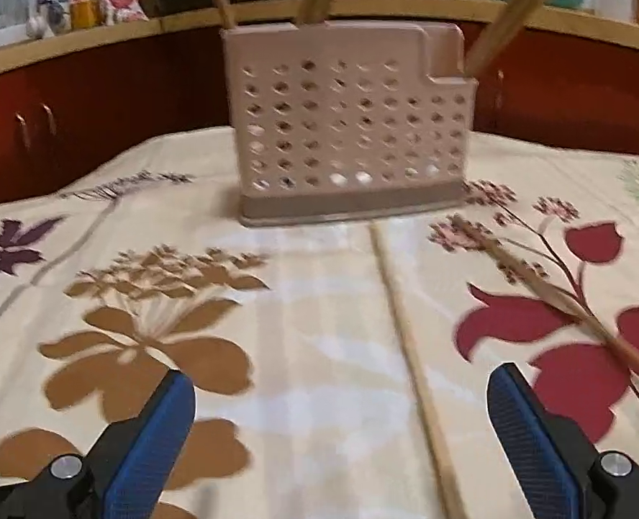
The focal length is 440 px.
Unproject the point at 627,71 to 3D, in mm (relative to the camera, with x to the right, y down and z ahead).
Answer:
(501, -311, 545)

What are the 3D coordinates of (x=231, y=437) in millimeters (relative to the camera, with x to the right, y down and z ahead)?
(-37, 74, 172)

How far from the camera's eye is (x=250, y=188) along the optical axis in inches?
12.61

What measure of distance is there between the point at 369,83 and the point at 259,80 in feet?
0.245

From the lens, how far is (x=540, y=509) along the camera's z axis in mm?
75

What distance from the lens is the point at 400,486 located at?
14.9 centimetres

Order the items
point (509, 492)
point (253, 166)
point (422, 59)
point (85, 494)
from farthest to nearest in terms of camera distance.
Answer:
point (253, 166) > point (422, 59) > point (509, 492) > point (85, 494)

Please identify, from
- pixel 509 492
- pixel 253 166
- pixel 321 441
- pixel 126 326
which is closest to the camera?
pixel 509 492

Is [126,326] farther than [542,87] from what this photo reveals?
No

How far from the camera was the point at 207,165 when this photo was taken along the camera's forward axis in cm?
50.0

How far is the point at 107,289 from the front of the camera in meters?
0.268

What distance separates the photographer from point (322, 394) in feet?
0.632

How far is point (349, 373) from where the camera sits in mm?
202

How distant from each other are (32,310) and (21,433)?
0.108 m

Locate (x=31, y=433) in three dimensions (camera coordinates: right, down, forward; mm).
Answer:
(-139, 83, 166)

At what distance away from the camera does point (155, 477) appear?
89 mm

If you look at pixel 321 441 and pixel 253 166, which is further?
pixel 253 166

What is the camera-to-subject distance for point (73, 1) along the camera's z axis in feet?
3.264

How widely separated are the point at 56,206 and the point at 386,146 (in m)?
0.331

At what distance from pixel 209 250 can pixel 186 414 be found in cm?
20.3

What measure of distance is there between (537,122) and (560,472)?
0.734 meters

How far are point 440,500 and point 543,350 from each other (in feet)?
0.337
